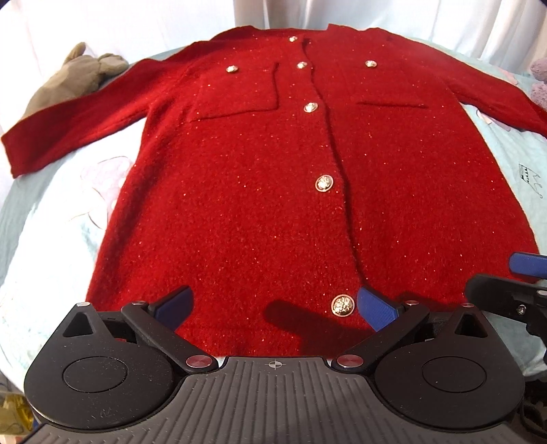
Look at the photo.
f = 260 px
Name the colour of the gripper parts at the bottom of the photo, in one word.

Black

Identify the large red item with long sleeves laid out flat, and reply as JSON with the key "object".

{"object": "cardigan"}

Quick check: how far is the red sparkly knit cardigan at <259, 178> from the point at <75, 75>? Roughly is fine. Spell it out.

fifty-three centimetres

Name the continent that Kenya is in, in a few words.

Africa

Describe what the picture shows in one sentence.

A red long-sleeved garment with a row of buttons down the front is spread out on a pale patterned surface, with black gripper parts in the foreground.

